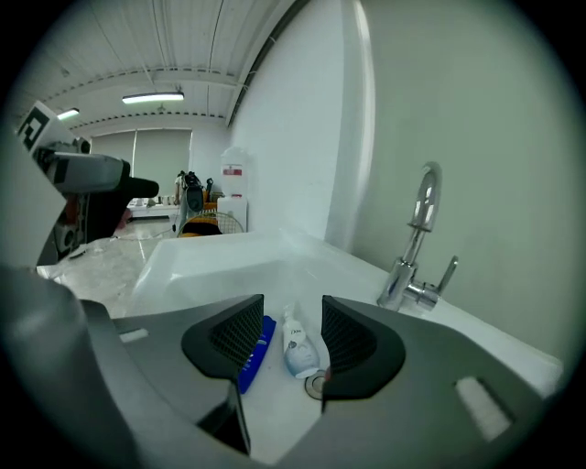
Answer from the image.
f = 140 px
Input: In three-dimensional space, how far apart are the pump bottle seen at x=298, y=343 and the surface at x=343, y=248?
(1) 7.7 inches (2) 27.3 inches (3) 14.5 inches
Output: (3) 14.5 inches
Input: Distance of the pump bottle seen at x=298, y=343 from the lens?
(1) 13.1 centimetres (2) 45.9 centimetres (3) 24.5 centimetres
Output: (3) 24.5 centimetres
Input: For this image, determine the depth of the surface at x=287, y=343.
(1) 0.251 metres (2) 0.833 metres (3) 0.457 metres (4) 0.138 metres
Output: (1) 0.251 metres
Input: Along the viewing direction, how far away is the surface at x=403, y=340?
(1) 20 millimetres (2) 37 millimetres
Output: (2) 37 millimetres
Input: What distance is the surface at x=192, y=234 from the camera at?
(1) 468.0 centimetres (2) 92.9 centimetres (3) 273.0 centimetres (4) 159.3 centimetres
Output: (2) 92.9 centimetres
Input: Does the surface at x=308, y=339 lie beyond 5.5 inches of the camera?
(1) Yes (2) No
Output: (1) Yes
